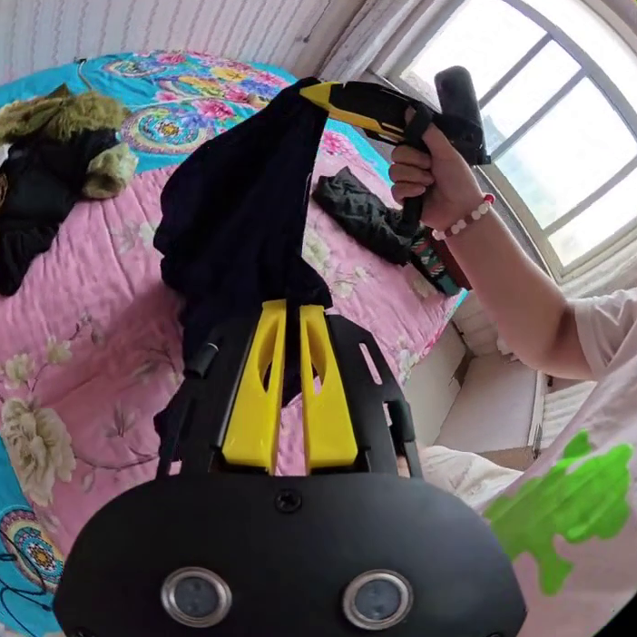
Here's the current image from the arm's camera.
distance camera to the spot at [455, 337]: 222.6 centimetres
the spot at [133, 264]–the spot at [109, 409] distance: 30.4 centimetres
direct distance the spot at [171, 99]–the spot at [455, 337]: 265.8 centimetres
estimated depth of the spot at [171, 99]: 68.4 centimetres
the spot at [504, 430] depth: 121.8 centimetres
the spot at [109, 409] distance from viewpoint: 34.2 centimetres
